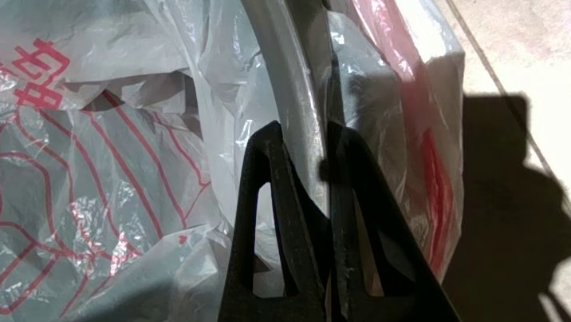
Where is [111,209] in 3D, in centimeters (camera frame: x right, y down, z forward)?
(-8.4, 2.3, 24.3)

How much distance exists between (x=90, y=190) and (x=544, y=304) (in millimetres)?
352

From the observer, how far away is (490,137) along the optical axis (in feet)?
1.374

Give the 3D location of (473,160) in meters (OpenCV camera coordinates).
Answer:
(0.150, -0.001, 0.426)

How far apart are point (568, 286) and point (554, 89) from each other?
150 millimetres

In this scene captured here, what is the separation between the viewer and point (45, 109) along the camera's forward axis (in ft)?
0.818

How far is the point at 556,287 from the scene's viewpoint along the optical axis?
0.408 meters

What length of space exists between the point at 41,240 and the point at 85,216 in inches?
0.92

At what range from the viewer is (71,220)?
242 mm

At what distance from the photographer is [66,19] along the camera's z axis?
0.222 m

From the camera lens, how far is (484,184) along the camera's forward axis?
1.388ft

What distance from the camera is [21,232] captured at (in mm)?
239

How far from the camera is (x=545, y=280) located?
0.410 metres

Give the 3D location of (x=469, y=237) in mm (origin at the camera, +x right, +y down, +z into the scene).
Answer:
(149, 63, 431)

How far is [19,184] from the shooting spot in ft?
0.804

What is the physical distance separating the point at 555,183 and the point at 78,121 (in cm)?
34.4
